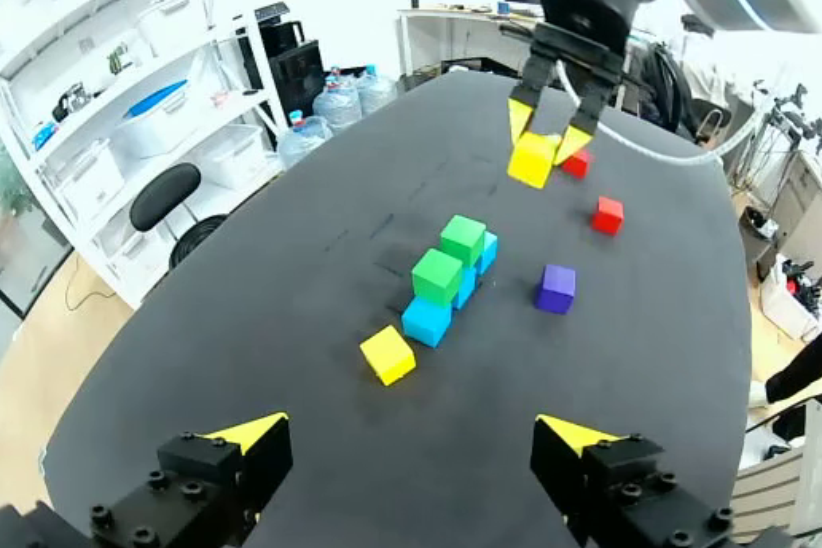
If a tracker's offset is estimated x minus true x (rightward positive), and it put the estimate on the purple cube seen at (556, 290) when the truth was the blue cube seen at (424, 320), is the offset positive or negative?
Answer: Positive
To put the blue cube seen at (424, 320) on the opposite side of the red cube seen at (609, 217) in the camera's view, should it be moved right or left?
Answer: Right
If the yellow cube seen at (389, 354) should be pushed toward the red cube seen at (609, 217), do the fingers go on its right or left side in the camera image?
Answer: Left
